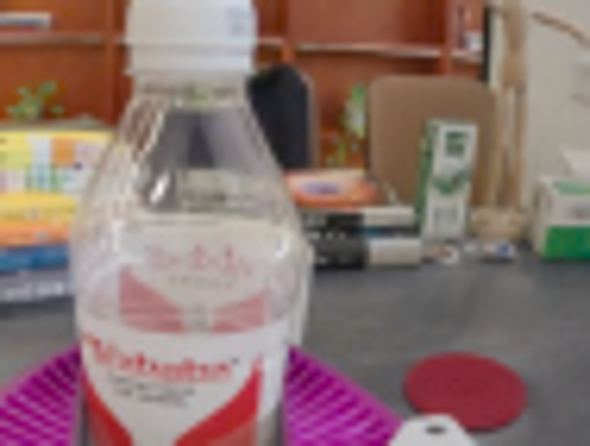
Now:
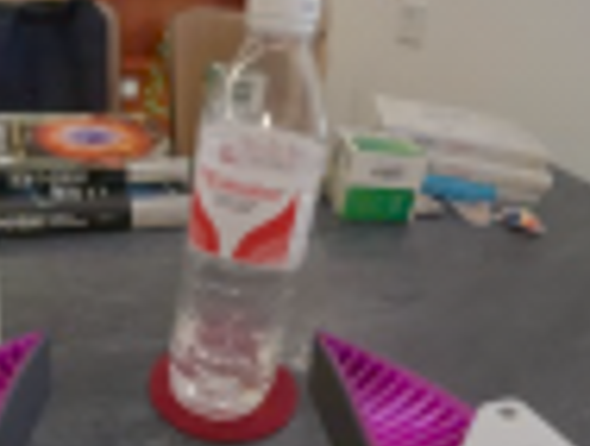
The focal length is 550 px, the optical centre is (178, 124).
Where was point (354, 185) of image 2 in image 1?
[554, 225]
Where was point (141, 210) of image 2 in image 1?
[378, 250]
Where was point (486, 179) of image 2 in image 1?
out of view
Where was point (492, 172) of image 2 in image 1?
out of view
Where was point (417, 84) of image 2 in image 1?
out of view
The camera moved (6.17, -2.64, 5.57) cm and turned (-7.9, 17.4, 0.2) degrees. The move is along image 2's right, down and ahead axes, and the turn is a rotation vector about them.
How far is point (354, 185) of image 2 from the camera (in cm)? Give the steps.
Same point in image 1: (554, 225)
Lens distortion: too large to triangulate
Depth by eye ≈ 51.7 cm
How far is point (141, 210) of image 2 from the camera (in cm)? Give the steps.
Same point in image 1: (378, 250)
Lens distortion: too large to triangulate
Depth by eye ≈ 47.1 cm
